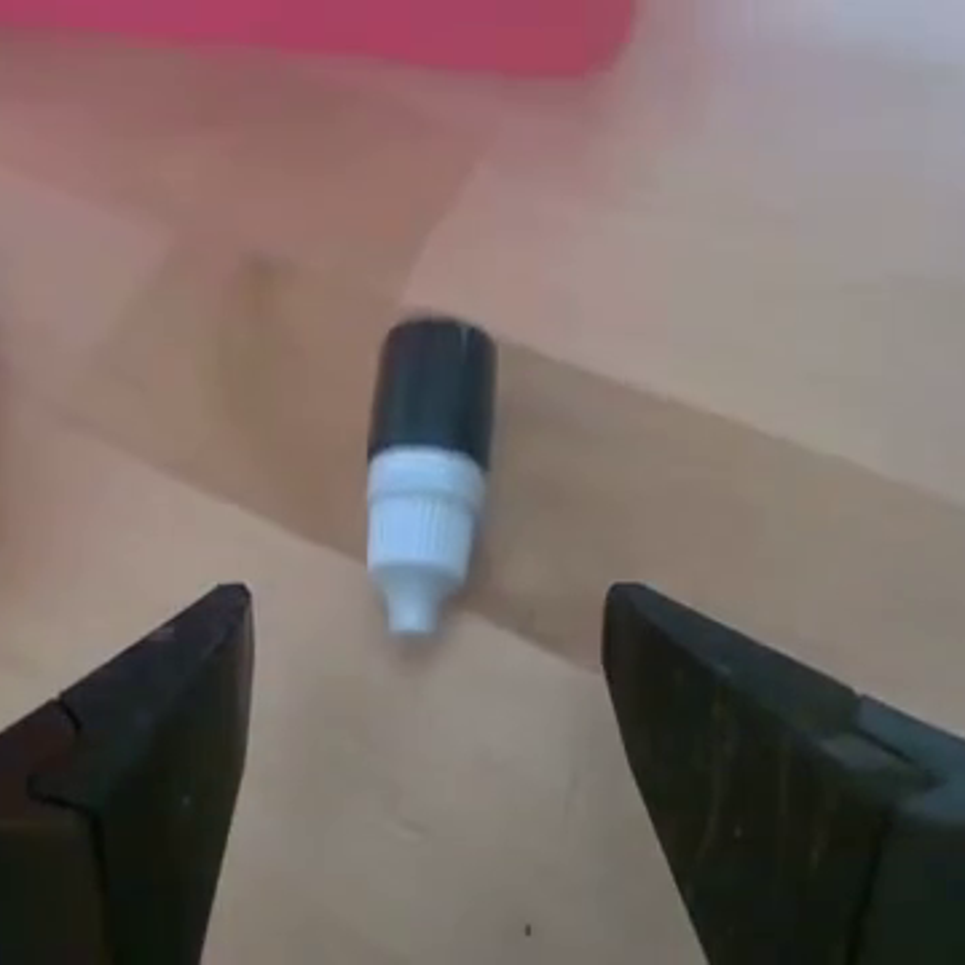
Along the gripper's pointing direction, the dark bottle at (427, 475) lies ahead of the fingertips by 2.1 centimeters.
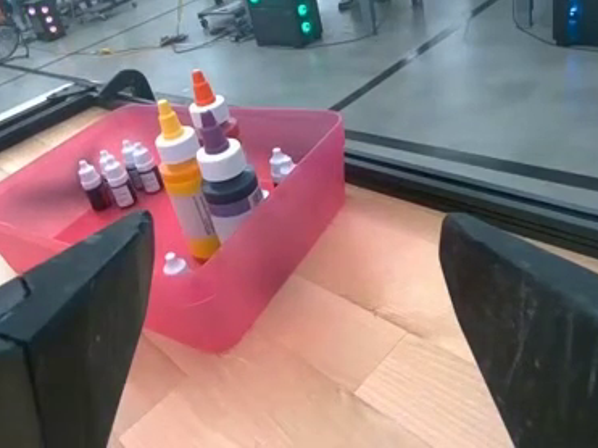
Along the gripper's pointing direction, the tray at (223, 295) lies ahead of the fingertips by 14.2 centimeters.
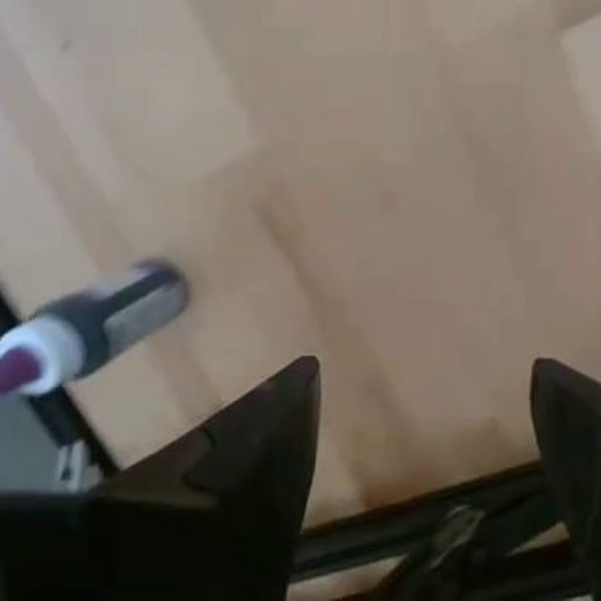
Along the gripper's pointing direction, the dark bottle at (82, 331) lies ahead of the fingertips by 10.0 centimeters.
